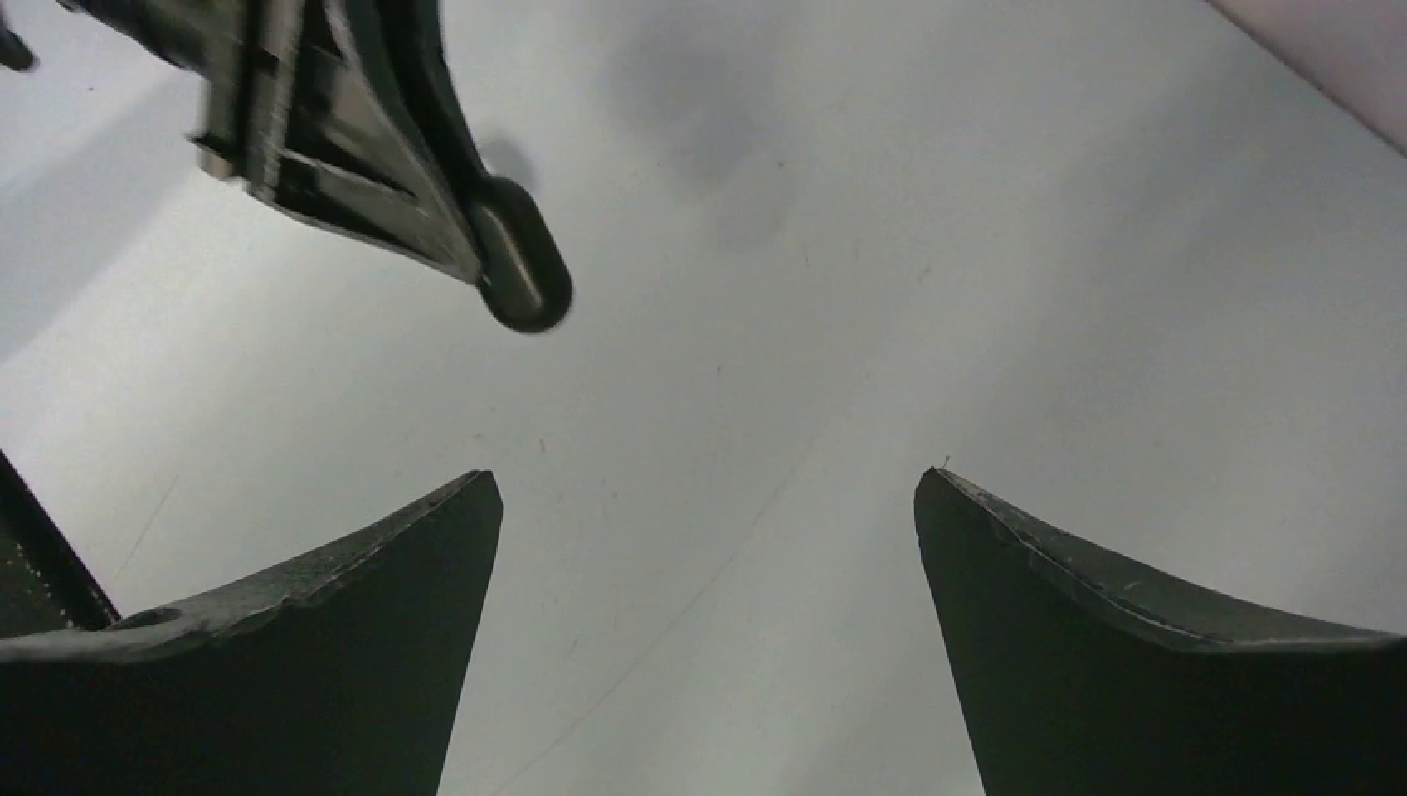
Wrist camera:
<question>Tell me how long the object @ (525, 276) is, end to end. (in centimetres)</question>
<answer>about 6 cm</answer>
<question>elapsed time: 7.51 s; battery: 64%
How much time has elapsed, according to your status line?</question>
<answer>7.51 s</answer>
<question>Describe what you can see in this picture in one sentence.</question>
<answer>My two dark gripper fingers reach in from the bottom over a pale, lightly scratched surface, with a dark, ribbed object with a rounded end at the upper left, a dark edge at the left and a pinkish area in the top right corner.</answer>
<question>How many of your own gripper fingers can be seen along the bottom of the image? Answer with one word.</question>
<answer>Two</answer>
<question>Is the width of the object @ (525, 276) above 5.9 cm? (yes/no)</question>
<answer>no</answer>
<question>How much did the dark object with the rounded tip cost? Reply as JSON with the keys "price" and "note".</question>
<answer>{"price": null, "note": "The price can't be told from the photo."}</answer>
